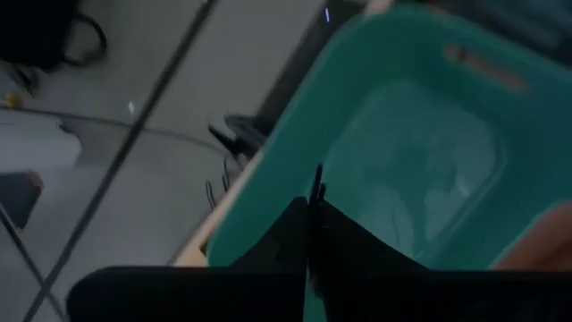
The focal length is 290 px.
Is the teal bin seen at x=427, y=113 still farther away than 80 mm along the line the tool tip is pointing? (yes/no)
Yes.

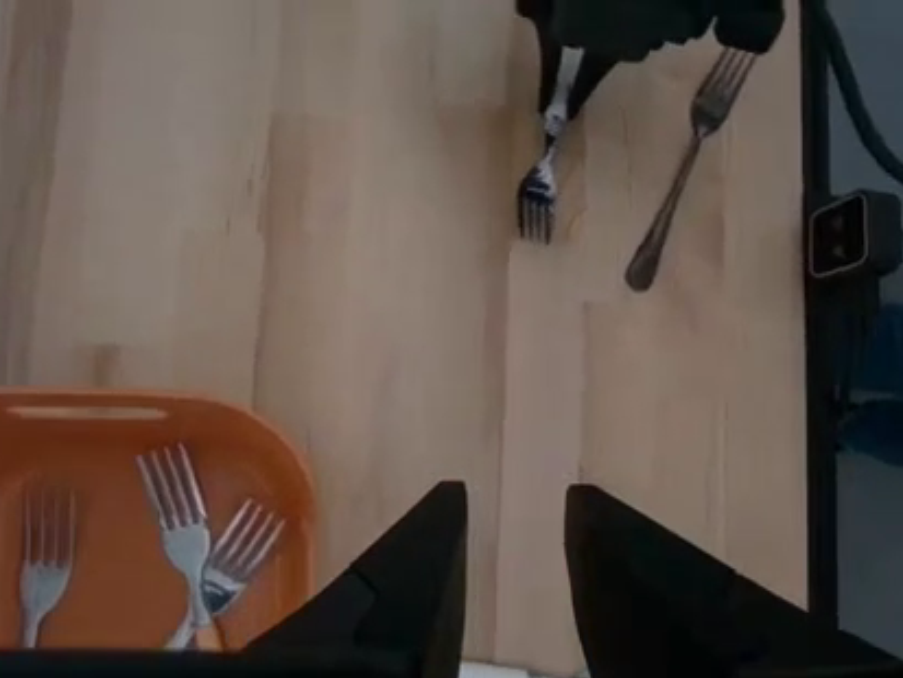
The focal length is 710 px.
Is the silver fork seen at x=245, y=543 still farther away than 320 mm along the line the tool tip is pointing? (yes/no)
No.

